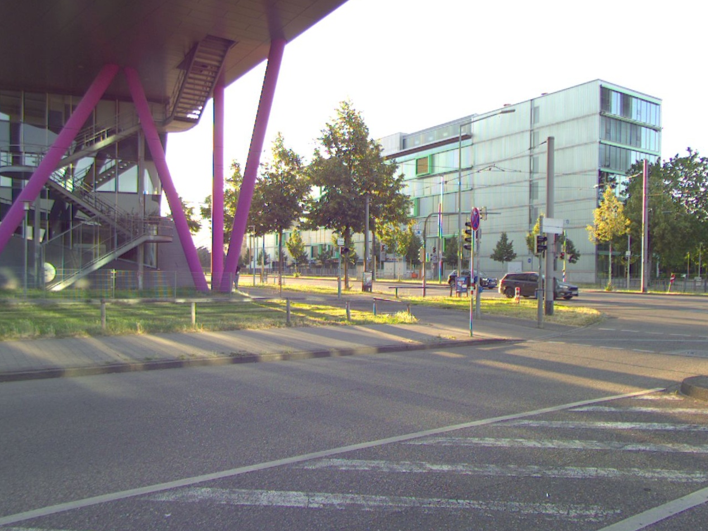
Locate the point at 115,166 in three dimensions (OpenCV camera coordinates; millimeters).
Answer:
(-15296, -6106, 34270)

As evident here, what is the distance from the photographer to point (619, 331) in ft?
52.5

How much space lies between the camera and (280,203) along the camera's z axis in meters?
48.6

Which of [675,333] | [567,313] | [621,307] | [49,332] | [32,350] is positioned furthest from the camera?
[621,307]

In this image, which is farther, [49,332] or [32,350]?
[49,332]

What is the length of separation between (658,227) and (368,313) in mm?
53097

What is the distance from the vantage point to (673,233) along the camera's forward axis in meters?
61.6

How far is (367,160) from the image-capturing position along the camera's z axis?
37.9 m

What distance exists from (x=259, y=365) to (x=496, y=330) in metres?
8.83

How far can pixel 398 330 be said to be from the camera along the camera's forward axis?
14078 mm

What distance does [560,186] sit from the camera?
8028 cm

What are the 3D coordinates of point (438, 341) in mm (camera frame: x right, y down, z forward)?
(1936, 1710, 12951)

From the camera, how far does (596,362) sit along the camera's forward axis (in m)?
10.2

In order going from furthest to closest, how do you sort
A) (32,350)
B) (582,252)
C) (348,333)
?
1. (582,252)
2. (348,333)
3. (32,350)

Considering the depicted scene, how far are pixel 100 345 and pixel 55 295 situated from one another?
13.2 m

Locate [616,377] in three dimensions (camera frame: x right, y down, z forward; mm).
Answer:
(3974, 1633, 8668)

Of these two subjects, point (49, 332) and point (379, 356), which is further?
point (49, 332)

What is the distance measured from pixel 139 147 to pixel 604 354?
28.4 m

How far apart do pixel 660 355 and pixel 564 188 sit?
7377cm

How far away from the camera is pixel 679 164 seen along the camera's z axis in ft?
237

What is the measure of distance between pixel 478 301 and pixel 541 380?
17047 mm

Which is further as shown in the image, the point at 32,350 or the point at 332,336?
the point at 332,336

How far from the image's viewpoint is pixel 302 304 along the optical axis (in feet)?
72.1
